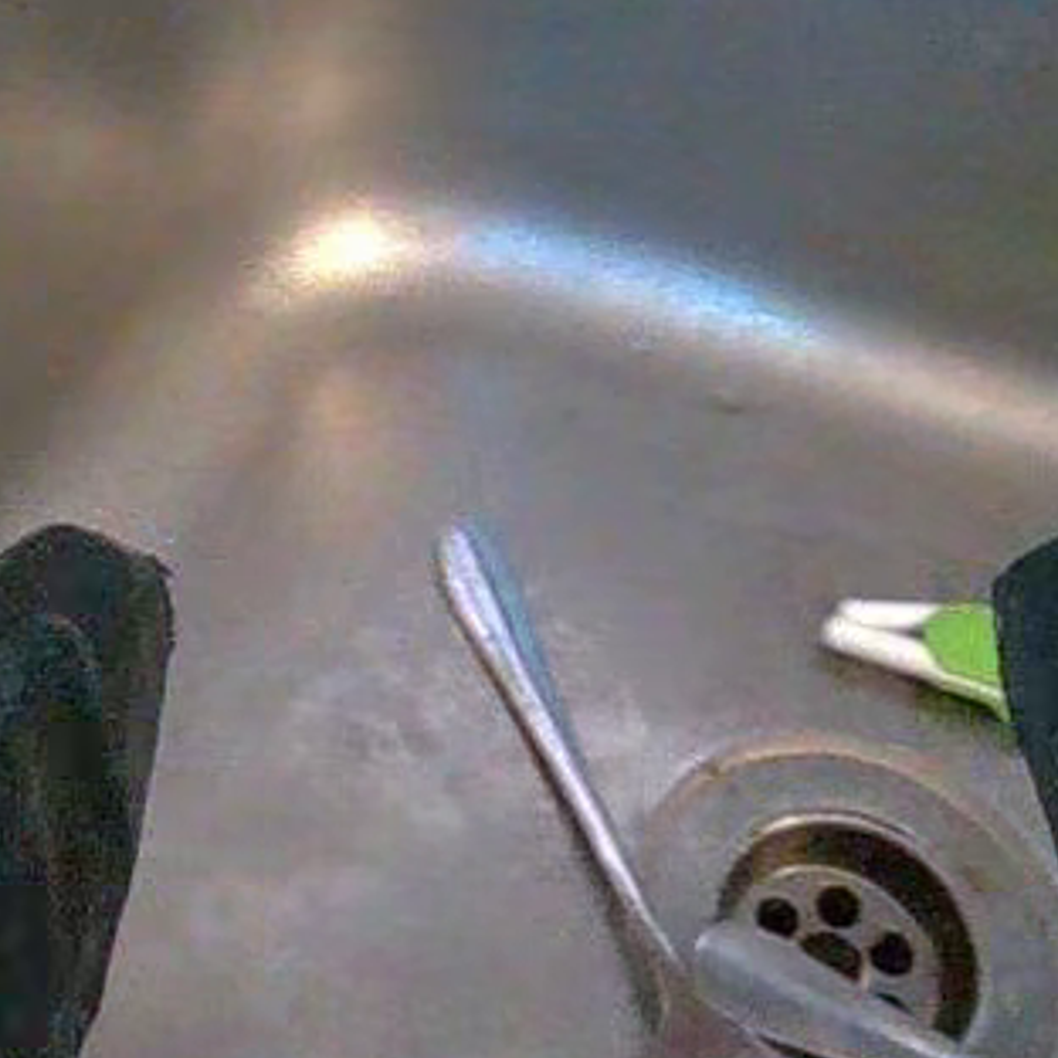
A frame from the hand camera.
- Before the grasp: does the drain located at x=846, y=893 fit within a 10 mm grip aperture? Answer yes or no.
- no
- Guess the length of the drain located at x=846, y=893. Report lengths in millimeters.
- about 48 mm
